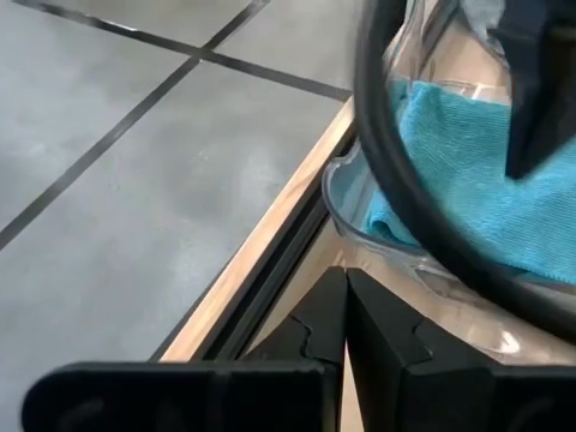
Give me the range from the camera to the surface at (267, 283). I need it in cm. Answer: It's 24.2 cm away.
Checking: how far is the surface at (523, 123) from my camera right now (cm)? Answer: Roughly 19.1 cm.
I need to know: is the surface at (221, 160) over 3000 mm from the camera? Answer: No
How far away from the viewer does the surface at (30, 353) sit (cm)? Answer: About 123.3 cm from the camera.
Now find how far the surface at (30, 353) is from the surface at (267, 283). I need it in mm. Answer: roughly 1312 mm
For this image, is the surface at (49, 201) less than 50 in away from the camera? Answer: No
